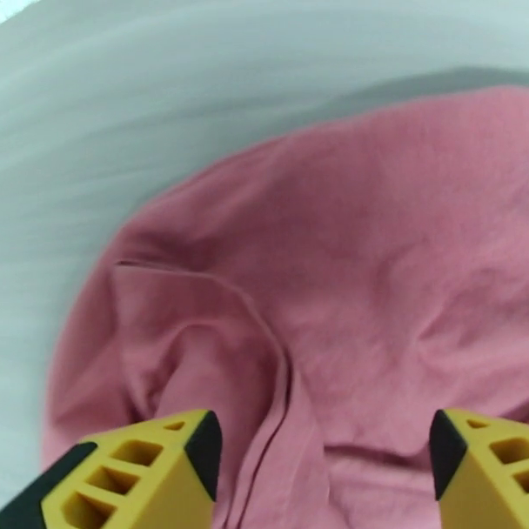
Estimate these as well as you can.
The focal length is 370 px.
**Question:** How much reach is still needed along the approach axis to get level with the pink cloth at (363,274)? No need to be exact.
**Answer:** ~0.06 meters

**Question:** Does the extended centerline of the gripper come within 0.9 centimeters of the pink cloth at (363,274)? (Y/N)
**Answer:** N

